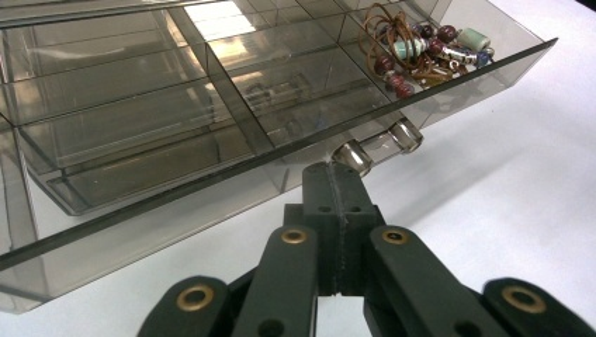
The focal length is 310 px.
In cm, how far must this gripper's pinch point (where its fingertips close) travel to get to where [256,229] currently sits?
7.4

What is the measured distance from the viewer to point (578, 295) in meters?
0.180

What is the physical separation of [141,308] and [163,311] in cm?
11.6

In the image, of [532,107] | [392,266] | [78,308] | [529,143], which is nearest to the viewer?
[392,266]

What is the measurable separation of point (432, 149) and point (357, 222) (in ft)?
0.580

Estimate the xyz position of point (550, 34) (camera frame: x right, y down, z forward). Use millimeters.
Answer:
(294, -157, 353)

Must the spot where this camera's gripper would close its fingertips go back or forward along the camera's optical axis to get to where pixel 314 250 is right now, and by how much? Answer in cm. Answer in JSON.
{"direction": "back", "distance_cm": 5.0}

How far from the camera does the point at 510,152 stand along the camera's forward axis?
0.779ft

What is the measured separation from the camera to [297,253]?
0.063 m

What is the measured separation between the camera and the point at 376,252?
6.6 centimetres

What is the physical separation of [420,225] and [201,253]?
0.132 meters

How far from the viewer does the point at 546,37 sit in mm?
349

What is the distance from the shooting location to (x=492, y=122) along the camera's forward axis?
0.254 meters

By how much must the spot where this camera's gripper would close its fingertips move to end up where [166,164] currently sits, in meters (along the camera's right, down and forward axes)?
(-0.082, -0.009, 0.054)

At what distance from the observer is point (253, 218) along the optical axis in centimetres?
17.7

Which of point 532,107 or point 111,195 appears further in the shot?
point 532,107

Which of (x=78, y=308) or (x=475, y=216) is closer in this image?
(x=78, y=308)

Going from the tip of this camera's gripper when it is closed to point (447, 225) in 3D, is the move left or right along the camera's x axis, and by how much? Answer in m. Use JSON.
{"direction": "right", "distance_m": 0.085}

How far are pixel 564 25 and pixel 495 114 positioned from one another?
229 millimetres

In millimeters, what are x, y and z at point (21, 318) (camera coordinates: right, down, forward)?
(-124, 67, 136)

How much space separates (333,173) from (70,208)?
140 mm

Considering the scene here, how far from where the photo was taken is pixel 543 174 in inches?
9.03

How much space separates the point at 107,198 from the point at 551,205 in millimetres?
287

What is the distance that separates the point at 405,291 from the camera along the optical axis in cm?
5.4

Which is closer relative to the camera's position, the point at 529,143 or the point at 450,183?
the point at 450,183

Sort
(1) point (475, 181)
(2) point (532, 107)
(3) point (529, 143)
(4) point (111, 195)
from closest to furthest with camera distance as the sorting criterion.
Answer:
(4) point (111, 195), (1) point (475, 181), (3) point (529, 143), (2) point (532, 107)

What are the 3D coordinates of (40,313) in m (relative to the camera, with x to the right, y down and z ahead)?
(-0.117, 0.066, 0.138)
